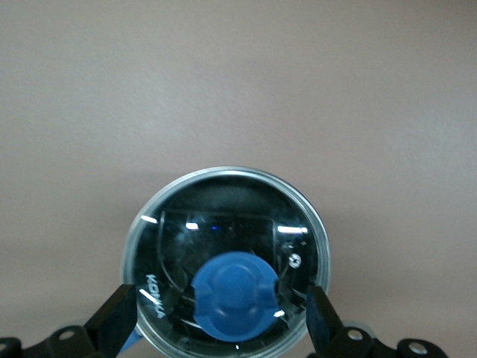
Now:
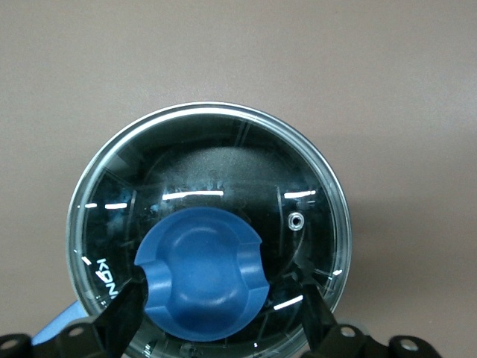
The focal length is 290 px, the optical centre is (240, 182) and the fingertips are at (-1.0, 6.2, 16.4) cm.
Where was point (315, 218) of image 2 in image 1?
[305, 253]
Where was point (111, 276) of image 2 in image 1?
[157, 288]
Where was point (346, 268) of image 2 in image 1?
[326, 288]
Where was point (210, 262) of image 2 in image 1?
[239, 288]
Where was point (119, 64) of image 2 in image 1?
[160, 108]
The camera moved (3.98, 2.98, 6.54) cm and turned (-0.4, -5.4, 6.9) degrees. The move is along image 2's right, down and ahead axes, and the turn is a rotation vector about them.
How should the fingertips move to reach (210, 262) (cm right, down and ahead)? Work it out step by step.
Match in image 1: (239, 288)
Lens distortion: small
With the camera's turn undone = (239, 288) rotated by (0.4, 5.4, -6.9) degrees = (279, 284)
Disparity in x = 279 - 210 = 69 px
Pixels from centre = 279 - 240 = 39 px
Depth = (focal length × move right - pixels from centre × move ahead) / disparity = (290 × 3.98 - 39 × 6.54) / 69 = (1154.2 - 255.06) / 69 = 899.14 / 69 = 13.0 cm
Right of the camera = (x - centre x) × depth / focal length = (210 - 240) × 13.0 / 290 = -1.3 cm
Down from the camera = (y - centre y) × depth / focal length = (262 - 182) × 13.0 / 290 = 3.6 cm
Offset = (right, down, depth) - fingertips = (-1.3, 3.6, 13.0) - (-1.0, 6.2, 16.4) = (-0.3, -2.6, -3.4) cm
Between the fingers? no
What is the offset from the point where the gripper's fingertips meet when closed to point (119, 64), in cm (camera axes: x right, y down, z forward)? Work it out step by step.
Match in image 1: (160, 108)
Lens distortion: small
With the camera's turn undone = (160, 108) rotated by (0.4, 5.4, -6.9) degrees = (180, 116)
Disparity in x = 180 - 119 = 61 px
Pixels from centre = 180 - 240 = -60 px
Depth = (focal length × move right - pixels from centre × move ahead) / disparity = (290 × 3.98 - (-60) × 6.54) / 61 = (1154.2 - (-392.4)) / 61 = 1546.6 / 61 = 25.4 cm
Right of the camera = (x - centre x) × depth / focal length = (119 - 240) × 25.4 / 290 = -10.6 cm
Down from the camera = (y - centre y) × depth / focal length = (64 - 182) × 25.4 / 290 = -10.3 cm
Offset = (right, down, depth) - fingertips = (-10.6, -10.3, 25.4) - (-1.0, 6.2, 16.4) = (-9.6, -16.5, 9.0) cm
Between the fingers? no
